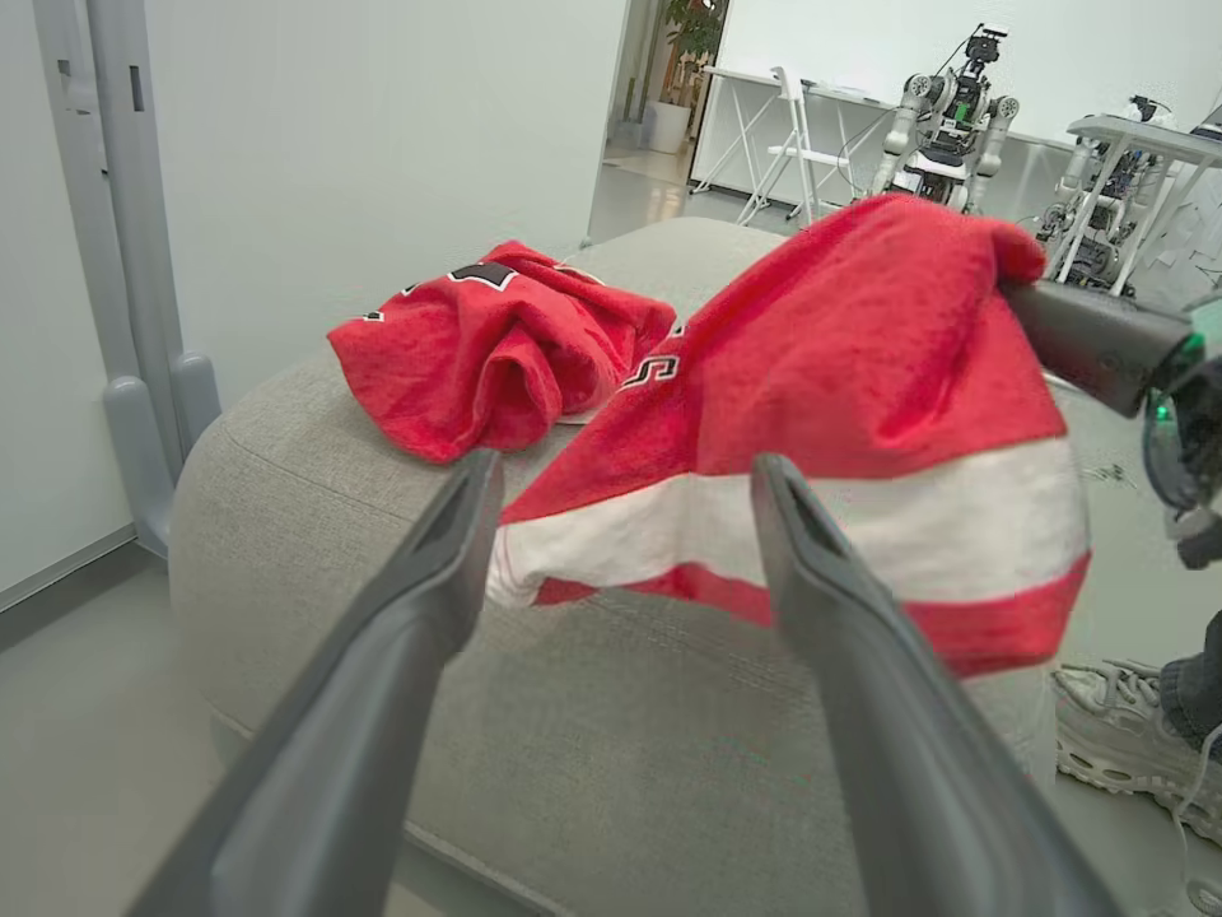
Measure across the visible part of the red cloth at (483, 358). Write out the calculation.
True span ≈ 18.6 cm
Edge pixels: (367, 413), (628, 292)
Span in the image = √((628 - 367)² + (413 - 292)²) = 288 px
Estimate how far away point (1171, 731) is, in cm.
64.3
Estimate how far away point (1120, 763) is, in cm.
67.7
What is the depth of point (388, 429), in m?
0.359
